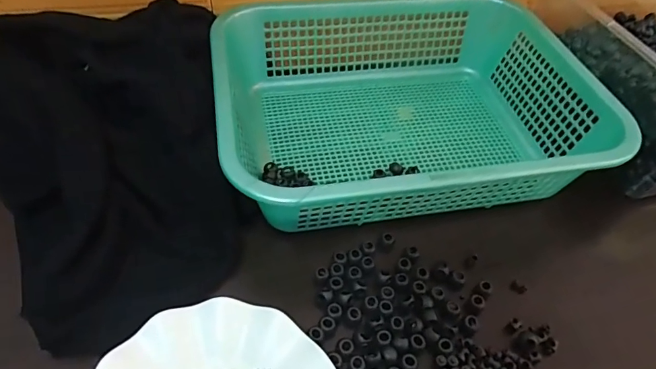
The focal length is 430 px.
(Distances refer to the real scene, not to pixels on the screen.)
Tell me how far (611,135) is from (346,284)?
294 millimetres

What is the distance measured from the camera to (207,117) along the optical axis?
38.9cm

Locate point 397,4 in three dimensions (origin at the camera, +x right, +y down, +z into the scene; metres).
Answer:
(0.085, -0.223, 0.538)

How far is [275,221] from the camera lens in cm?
41.4

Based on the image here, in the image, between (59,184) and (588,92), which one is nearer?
(59,184)

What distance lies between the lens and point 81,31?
372mm

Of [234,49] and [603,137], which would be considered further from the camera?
[234,49]

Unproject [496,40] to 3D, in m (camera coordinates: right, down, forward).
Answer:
(0.217, -0.185, 0.564)

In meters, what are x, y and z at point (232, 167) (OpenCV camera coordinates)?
(-0.077, -0.014, 0.347)

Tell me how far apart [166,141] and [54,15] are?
0.151m

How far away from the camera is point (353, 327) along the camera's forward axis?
1.220ft

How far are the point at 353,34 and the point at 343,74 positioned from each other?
0.175ft

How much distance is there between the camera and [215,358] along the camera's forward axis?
0.341m

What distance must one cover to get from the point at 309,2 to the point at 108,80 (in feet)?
0.867

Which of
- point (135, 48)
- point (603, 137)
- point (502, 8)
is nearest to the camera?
point (135, 48)

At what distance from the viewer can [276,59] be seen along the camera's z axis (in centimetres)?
54.9

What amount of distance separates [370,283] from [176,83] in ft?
0.824

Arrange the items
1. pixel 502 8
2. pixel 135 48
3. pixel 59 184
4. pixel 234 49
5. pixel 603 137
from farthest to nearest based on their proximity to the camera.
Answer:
1. pixel 502 8
2. pixel 234 49
3. pixel 603 137
4. pixel 135 48
5. pixel 59 184

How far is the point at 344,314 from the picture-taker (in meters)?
0.371

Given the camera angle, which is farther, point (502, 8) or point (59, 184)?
point (502, 8)

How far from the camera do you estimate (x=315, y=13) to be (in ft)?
1.722

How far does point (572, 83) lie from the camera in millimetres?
470

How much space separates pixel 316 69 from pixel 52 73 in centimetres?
31.0
